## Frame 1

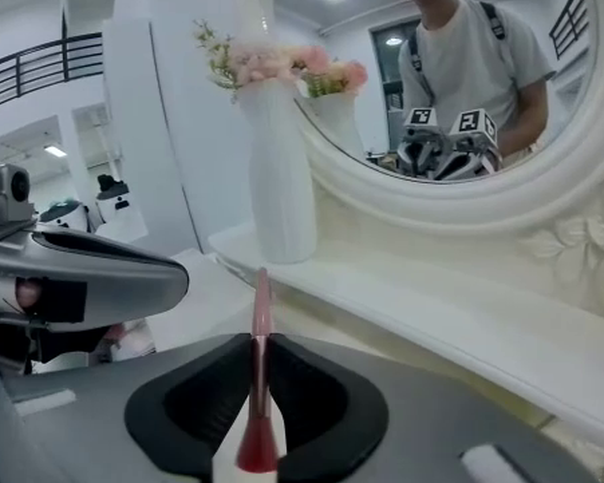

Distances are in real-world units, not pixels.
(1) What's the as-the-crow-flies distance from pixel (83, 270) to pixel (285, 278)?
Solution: 22.4 centimetres
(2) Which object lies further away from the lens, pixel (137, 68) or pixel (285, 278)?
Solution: Pixel (137, 68)
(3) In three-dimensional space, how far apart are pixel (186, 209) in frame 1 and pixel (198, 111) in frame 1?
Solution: 57.1 centimetres
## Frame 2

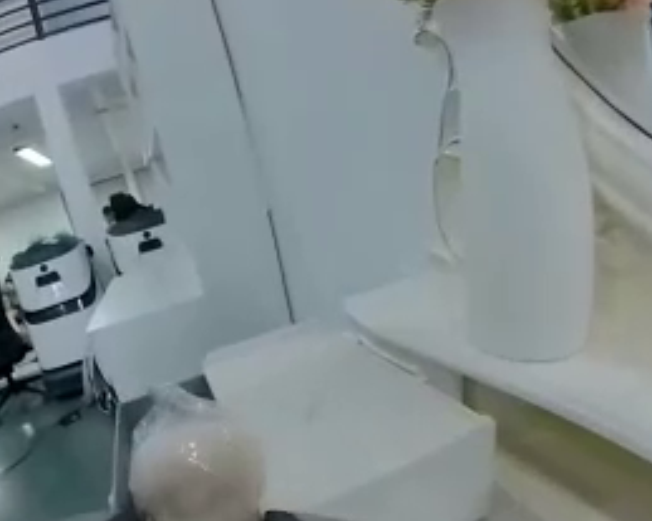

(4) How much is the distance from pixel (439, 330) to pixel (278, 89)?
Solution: 66.8 centimetres
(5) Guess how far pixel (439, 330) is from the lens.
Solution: 33.5 centimetres
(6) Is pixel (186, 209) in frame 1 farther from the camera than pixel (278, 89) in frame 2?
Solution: Yes
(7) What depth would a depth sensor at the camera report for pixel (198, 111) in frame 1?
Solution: 53.2 centimetres
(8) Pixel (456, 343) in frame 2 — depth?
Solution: 30.5 centimetres
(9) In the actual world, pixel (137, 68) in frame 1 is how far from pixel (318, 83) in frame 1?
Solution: 99.8 centimetres
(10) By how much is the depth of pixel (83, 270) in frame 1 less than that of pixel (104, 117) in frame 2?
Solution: 348.9 centimetres
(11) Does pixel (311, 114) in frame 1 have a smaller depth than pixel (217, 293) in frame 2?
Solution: Yes
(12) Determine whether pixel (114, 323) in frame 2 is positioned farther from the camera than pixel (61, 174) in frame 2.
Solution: No
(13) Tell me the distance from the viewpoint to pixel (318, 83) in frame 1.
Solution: 29.4 centimetres
